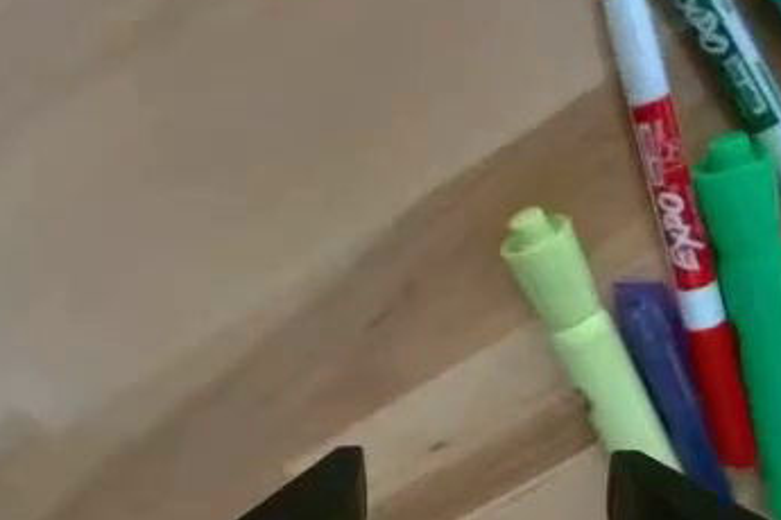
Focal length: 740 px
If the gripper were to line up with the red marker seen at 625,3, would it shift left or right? right
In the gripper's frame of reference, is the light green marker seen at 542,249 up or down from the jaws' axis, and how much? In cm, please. 2.0 up
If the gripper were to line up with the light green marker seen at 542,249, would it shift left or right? right
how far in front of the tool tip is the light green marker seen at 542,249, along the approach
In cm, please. 8.0
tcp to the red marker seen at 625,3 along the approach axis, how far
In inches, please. 3.4
